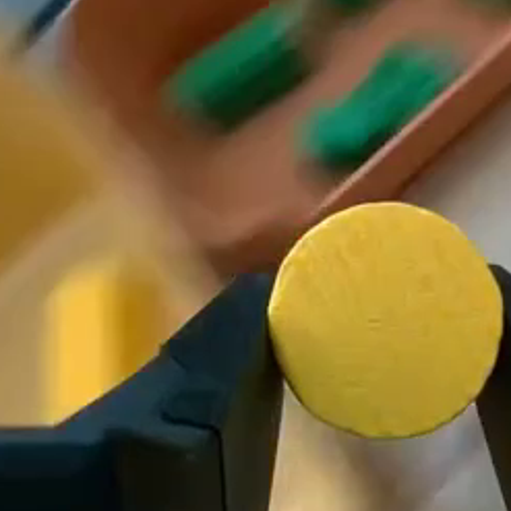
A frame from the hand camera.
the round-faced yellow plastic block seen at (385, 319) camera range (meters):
0.083
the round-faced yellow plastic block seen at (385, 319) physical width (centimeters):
2.9
